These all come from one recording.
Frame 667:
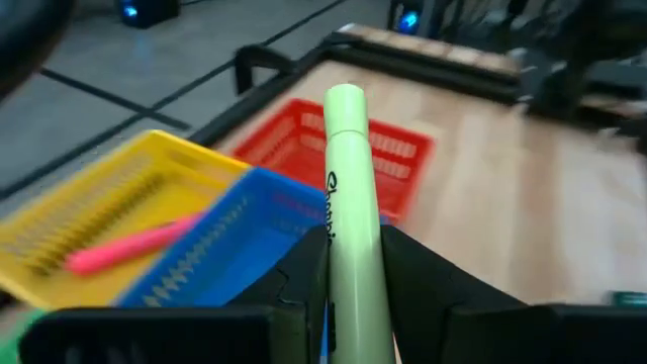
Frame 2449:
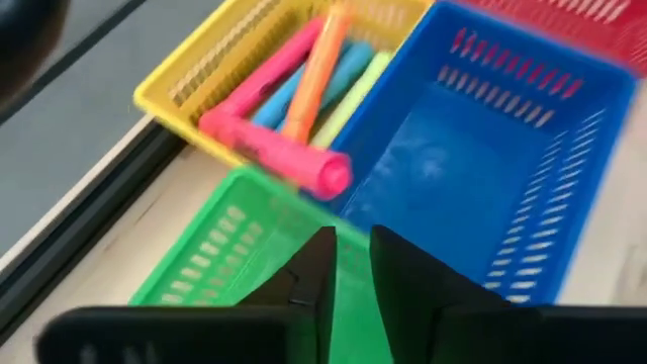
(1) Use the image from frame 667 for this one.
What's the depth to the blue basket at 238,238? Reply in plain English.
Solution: That's 10.2 inches.
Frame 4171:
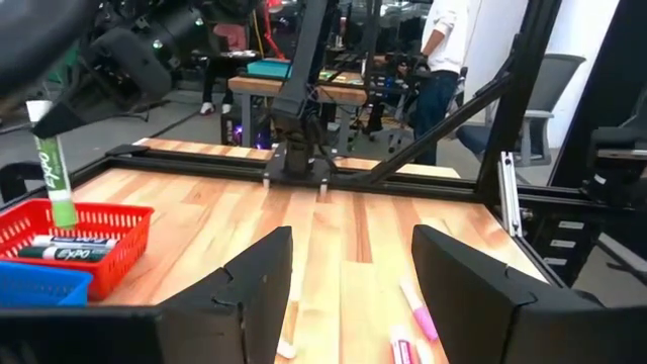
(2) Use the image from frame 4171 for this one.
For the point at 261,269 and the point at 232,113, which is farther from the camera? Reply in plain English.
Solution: It would be the point at 232,113.
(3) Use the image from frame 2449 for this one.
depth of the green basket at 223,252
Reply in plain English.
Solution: About 6.6 inches from the camera.
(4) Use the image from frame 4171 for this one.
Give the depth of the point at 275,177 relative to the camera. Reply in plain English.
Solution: Close to 23.7 inches.
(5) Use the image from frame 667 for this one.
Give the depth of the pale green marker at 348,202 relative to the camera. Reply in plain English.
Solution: I'd say 4.0 inches.
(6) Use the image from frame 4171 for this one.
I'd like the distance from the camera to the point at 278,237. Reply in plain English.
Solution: Its depth is about 3.7 inches.
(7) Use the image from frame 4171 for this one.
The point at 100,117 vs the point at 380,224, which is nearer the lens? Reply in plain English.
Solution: Looks like the point at 100,117.
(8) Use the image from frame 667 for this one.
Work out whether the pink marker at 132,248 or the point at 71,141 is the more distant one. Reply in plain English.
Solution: The point at 71,141, I'd say.
